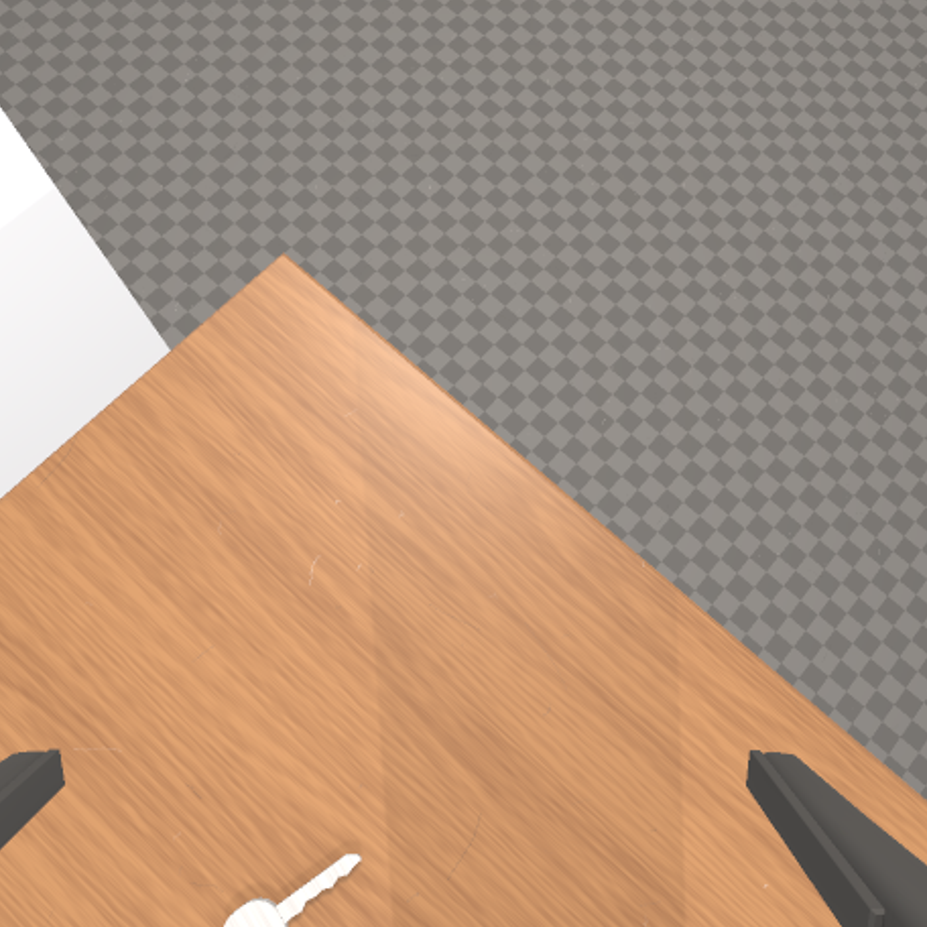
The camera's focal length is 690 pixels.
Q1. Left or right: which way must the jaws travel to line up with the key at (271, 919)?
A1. Left

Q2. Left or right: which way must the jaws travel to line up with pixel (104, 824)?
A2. Left

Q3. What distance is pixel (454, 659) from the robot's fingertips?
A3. 142 mm

